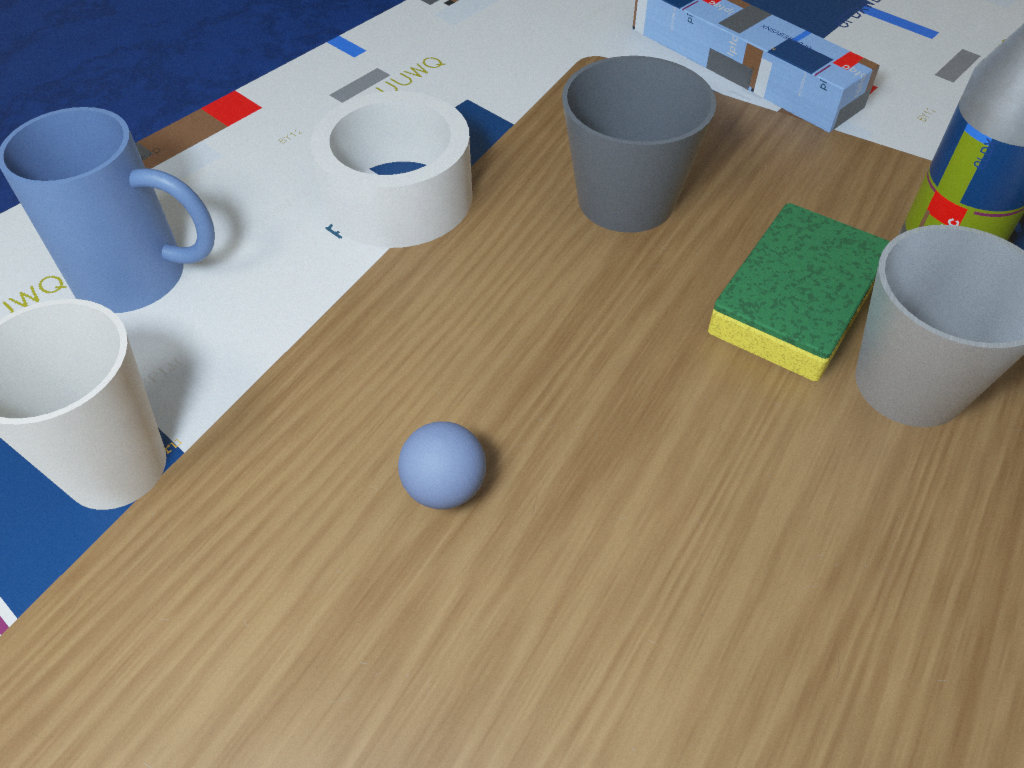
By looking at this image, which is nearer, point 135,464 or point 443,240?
point 135,464

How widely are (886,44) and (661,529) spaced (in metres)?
0.490

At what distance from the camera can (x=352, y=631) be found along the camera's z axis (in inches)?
15.47

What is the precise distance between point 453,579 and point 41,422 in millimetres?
191

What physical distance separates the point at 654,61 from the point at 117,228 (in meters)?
0.333

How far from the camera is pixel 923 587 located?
0.404m

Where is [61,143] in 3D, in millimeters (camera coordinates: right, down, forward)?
(-256, -136, 491)

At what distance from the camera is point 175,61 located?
7.262ft

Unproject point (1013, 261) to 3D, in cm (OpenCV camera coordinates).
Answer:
(25.1, -6.1, 43.3)

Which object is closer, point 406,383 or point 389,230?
point 406,383

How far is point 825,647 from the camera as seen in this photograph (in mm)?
387

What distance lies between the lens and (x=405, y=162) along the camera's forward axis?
0.603 meters

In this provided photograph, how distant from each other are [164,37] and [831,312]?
2287mm

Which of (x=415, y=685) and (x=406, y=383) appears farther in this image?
(x=406, y=383)

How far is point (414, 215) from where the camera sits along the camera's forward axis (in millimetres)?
532

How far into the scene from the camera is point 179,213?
57.1 cm

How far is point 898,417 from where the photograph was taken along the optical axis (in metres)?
0.459
